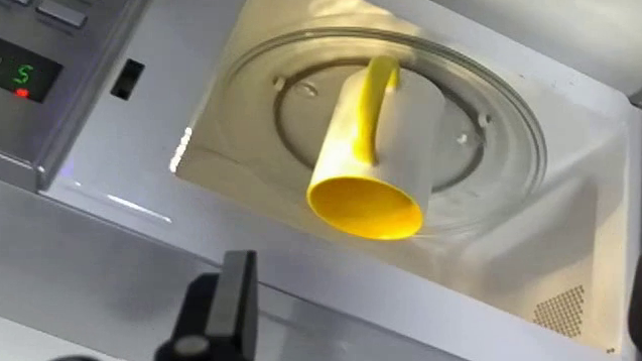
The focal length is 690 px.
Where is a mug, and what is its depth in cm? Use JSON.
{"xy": [371, 178], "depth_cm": 43.0}
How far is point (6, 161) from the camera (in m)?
0.305
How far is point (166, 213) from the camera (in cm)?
34.3
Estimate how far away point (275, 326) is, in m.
0.380
